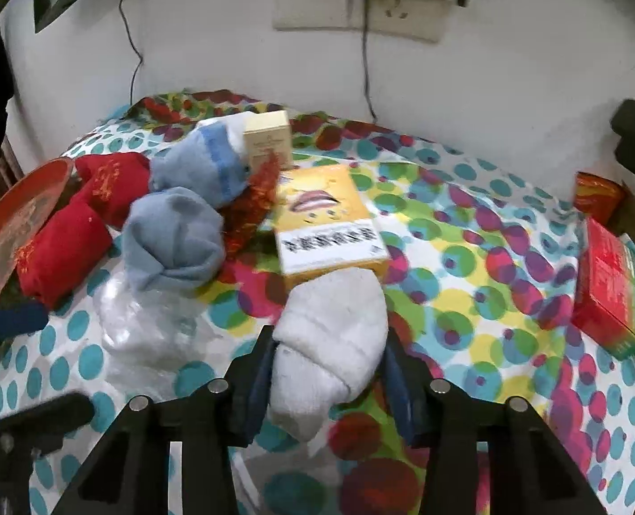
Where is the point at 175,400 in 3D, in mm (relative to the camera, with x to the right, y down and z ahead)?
(-45, 45, 70)

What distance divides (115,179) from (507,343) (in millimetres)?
287

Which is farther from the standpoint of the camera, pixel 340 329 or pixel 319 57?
pixel 319 57

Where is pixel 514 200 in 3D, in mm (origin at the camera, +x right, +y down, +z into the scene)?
(180, -54, 203)

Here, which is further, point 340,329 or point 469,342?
point 469,342

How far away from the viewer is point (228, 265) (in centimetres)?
16.2

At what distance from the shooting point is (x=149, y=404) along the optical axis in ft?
0.207

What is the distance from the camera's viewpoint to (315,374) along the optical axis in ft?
0.288

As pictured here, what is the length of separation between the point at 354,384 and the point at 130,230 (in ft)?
0.374

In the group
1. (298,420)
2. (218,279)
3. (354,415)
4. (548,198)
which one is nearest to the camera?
(298,420)

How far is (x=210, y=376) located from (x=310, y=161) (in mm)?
189

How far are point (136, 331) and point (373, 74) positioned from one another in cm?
27.9

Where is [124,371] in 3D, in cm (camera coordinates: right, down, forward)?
(-10.8, 6.2, 11.5)

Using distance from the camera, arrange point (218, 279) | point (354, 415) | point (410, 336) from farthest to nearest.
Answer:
point (218, 279) > point (410, 336) > point (354, 415)

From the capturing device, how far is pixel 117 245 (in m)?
0.176

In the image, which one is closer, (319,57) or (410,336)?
(410,336)

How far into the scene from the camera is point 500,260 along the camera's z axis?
0.156 m

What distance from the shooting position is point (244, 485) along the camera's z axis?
0.276 feet

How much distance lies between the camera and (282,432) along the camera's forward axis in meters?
0.101

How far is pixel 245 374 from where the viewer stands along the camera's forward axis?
0.082 metres

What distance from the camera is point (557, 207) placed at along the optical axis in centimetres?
19.8

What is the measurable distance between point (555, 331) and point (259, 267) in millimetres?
178

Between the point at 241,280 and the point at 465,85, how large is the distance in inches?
9.94
